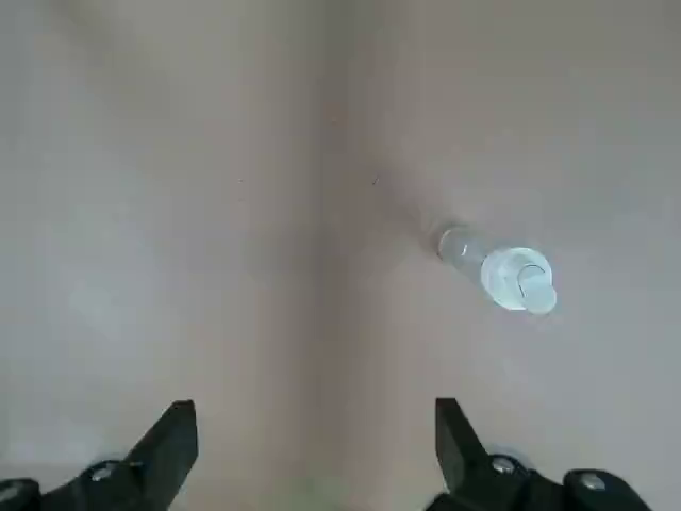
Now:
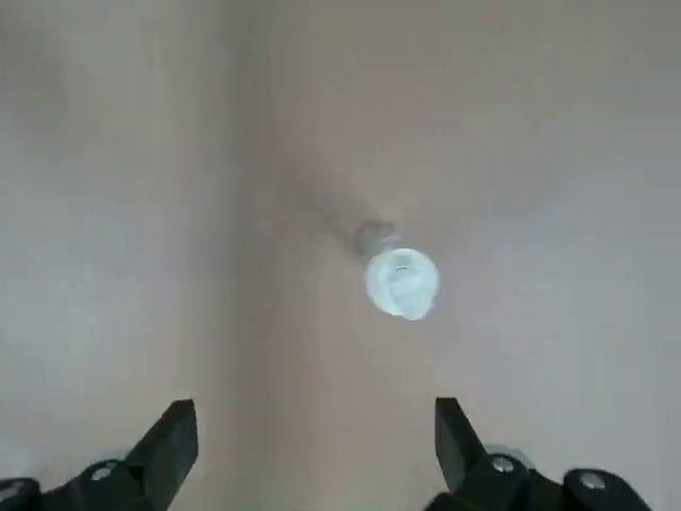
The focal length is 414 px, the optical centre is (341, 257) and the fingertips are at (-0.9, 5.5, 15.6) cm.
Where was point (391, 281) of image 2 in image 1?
[518, 278]
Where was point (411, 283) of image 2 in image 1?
[537, 279]
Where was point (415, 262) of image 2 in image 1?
[536, 261]
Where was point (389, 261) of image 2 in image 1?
[509, 259]
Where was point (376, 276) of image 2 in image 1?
[494, 273]
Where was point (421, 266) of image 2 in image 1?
[543, 265]
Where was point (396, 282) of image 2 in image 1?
[525, 279]
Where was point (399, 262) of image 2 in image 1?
[520, 260]
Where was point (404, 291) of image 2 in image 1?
[534, 286]
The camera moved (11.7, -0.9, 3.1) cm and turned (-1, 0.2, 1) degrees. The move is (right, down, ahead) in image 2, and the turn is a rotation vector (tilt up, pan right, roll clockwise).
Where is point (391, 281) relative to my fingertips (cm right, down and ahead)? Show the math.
Same point in image 1: (518, 278)
Lens distortion: small
Corrected for the turn = (518, 278) rotated by (1, -0.2, -1) degrees = (516, 268)
Disparity in x = 516 - 391 = 125 px
Pixels from centre = 516 - 341 = 175 px
Depth = (focal length * move right - pixels from centre * move ahead) / disparity = (414 * 11.7 - 175 * 3.1) / 125 = (4843.8 - 542.5) / 125 = 4301.3 / 125 = 34.4 cm
Right of the camera = (x - centre x) * depth / focal length = (391 - 341) * 34.4 / 414 = 4.2 cm
Down from the camera = (y - centre y) * depth / focal length = (281 - 257) * 34.4 / 414 = 2.0 cm
From the fingertips = (right, down, depth) - fingertips = (4.2, 2.0, 34.4) - (-0.9, 5.5, 15.6) = (5.1, -3.5, 18.8) cm
Between the fingers? no
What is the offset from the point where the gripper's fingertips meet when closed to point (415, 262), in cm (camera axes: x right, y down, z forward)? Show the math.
Same point in image 1: (536, 261)
Lens distortion: small
Corrected for the turn = (536, 261) rotated by (1, -0.2, -1) degrees = (534, 250)
Disparity in x = 534 - 415 = 119 px
Pixels from centre = 534 - 341 = 193 px
Depth = (focal length * move right - pixels from centre * move ahead) / disparity = (414 * 11.7 - 193 * 3.1) / 119 = (4843.8 - 598.3) / 119 = 4245.5 / 119 = 35.7 cm
Right of the camera = (x - centre x) * depth / focal length = (415 - 341) * 35.7 / 414 = 6.4 cm
Down from the camera = (y - centre y) * depth / focal length = (262 - 257) * 35.7 / 414 = 0.4 cm
From the fingertips = (right, down, depth) - fingertips = (6.4, 0.4, 35.7) - (-0.9, 5.5, 15.6) = (7.3, -5.1, 20.1) cm
Between the fingers? no
